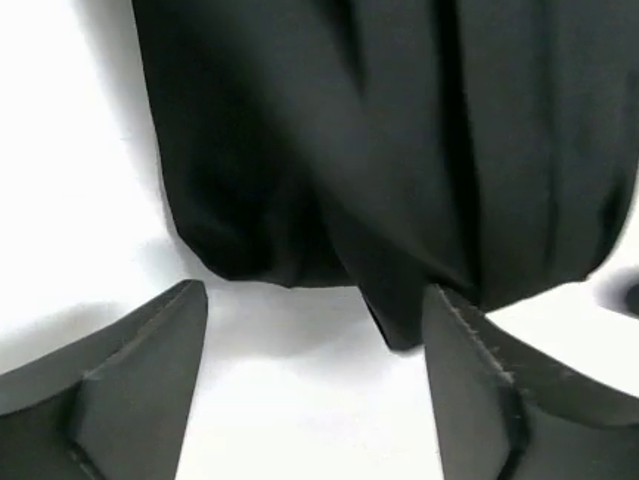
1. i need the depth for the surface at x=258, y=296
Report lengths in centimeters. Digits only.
22.7
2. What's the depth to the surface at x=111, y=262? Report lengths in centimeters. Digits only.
18.3
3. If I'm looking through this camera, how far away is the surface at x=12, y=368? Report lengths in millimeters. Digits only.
167
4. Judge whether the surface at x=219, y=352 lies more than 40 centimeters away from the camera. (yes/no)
No
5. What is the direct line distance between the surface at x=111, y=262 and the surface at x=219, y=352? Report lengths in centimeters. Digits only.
5.6
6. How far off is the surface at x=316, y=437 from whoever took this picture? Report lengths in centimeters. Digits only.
26.3
